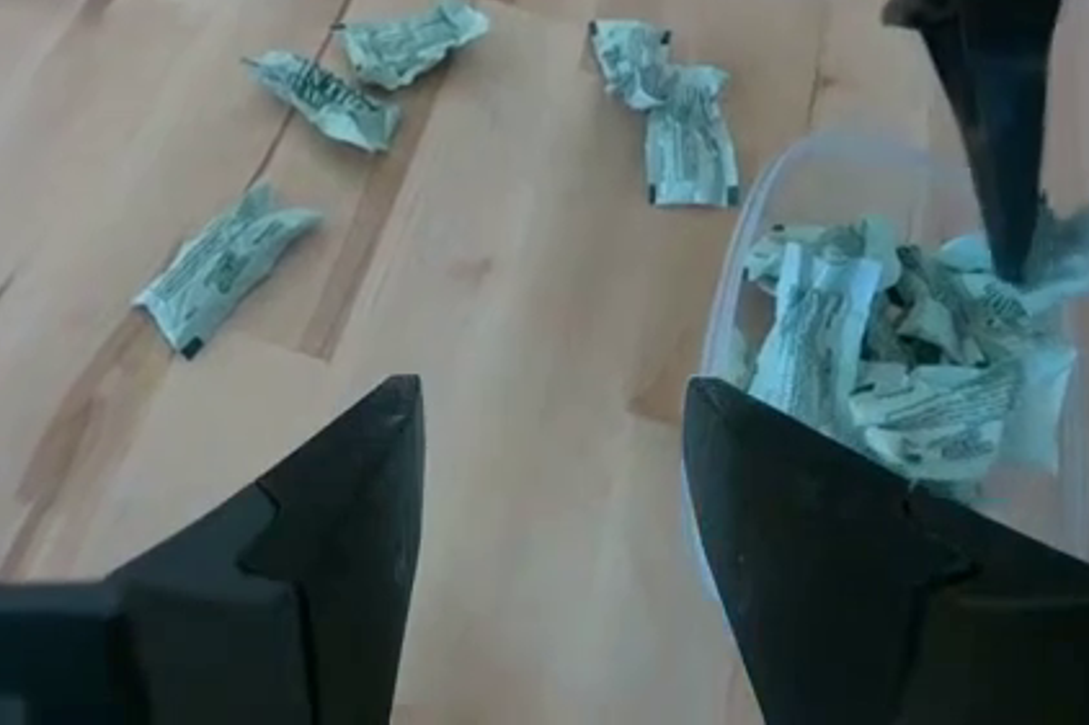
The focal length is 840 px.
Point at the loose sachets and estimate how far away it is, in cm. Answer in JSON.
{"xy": [220, 267], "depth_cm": 24.5}
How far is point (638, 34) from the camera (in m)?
0.306
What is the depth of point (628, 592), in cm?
22.7
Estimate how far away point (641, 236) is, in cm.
27.8
